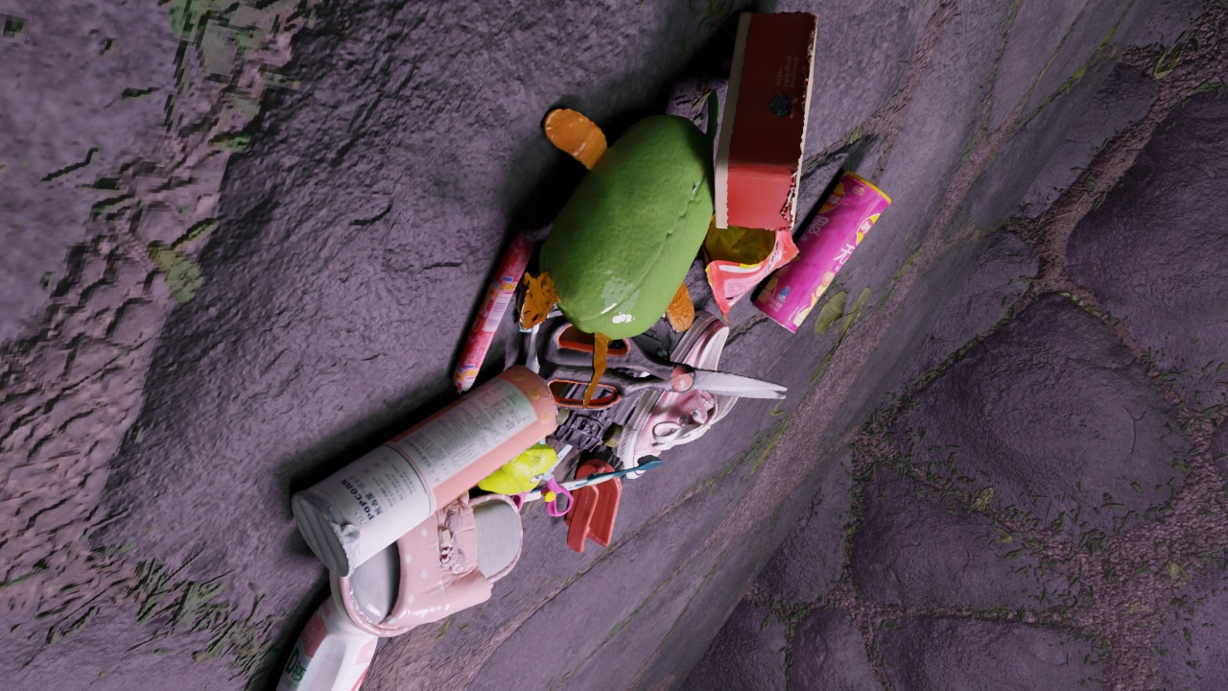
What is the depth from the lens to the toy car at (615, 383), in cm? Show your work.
Edge pixels: (541, 373), (692, 372)
Physical size parallel to the image plane ~ 13.7 cm
Size in pixels = sqrt((692 - 541)**2 + (373 - 372)**2) = 151 px
Focal length ~ 880 px
Depth = focal length * physical size / size in pixels = 880 * 13.7 / 151 = 79.8 cm
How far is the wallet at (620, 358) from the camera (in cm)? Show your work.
Edge pixels: (544, 341), (668, 378)
Physical size parallel to the image plane ~ 12.3 cm
Size in pixels = sqrt((668 - 544)**2 + (378 - 341)**2) = 129 px
Depth = focal length * physical size / size in pixels = 880 * 12.3 / 129 = 83.9 cm
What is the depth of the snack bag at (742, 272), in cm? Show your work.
Edge pixels: (726, 228), (726, 318)
Physical size parallel to the image plane ~ 10.2 cm
Size in pixels = 318 - 228 = 90 px
Depth = focal length * physical size / size in pixels = 880 * 10.2 / 90 = 99.7 cm
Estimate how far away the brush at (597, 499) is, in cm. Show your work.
Edge pixels: (602, 459), (582, 552)
Physical size parallel to the image plane ~ 11.5 cm
Size in pixels = sqrt((602 - 582)**2 + (552 - 459)**2) = 95 px
Depth = focal length * physical size / size in pixels = 880 * 11.5 / 95 = 106.5 cm
